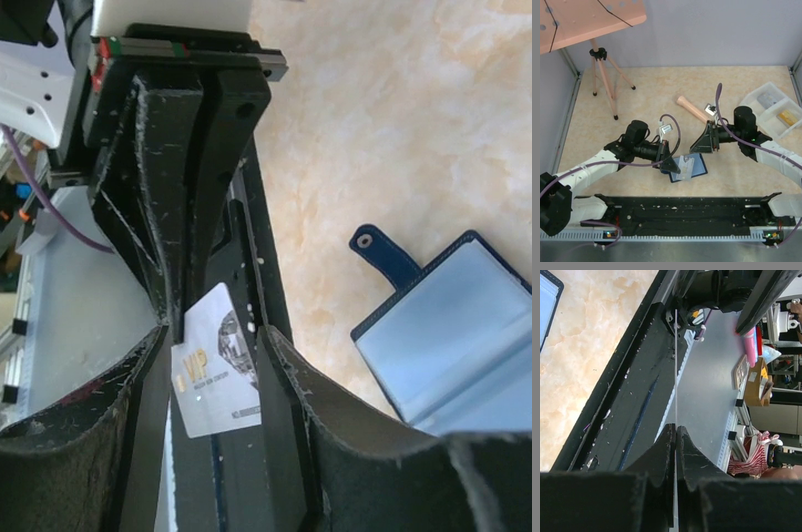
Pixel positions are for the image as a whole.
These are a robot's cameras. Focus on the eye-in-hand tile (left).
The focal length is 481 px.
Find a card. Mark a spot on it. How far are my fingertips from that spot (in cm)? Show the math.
Where the fingertips would meet: pixel (213, 335), depth ≈ 14.9 cm
Card: pixel (216, 384), depth ≈ 20.1 cm
Forward = object depth - fingertip depth = 20.1 - 14.9 = 5.2 cm
Right of the fingertips ≈ 0.0 cm
Down from the fingertips ≈ 2.8 cm
Total distance = √(forward² + right² + down²) = √(5.2² + 0.0² + 2.8²) = 5.9 cm
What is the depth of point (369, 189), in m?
0.36
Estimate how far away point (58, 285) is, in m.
0.78
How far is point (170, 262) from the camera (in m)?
0.20
